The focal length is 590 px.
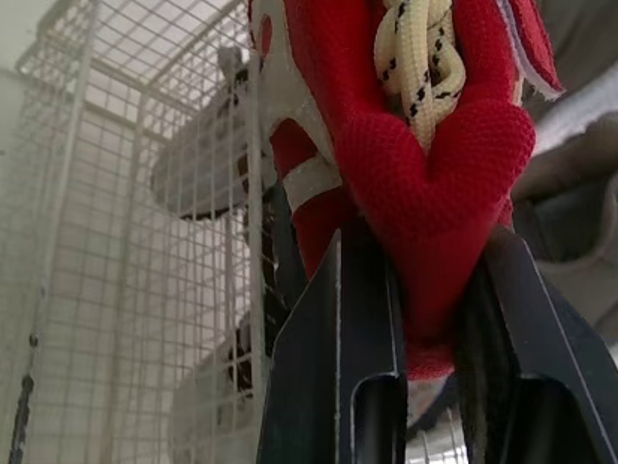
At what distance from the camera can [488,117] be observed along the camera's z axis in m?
0.070

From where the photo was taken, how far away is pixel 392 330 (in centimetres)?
6.4

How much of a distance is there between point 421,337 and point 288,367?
0.024 metres

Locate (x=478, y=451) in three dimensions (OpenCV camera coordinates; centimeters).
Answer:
(2.0, 2.6, 6.9)

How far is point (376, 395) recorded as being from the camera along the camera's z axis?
0.198ft

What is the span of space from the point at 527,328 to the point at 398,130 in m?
0.027

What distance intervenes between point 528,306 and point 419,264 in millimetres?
14

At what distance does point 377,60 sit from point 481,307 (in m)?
0.037

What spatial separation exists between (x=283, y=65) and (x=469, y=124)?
0.043m

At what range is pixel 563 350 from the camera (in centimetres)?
6.1

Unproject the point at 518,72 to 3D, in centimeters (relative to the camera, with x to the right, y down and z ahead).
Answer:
(3.1, -2.3, 8.2)

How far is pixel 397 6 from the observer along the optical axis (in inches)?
3.15

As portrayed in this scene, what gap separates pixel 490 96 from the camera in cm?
7.4

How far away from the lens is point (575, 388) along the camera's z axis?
5.8cm

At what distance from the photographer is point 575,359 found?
61 mm

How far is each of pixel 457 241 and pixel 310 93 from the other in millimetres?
40

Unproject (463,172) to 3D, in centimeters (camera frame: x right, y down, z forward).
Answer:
(1.8, -0.7, 6.6)

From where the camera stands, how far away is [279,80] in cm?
10.4
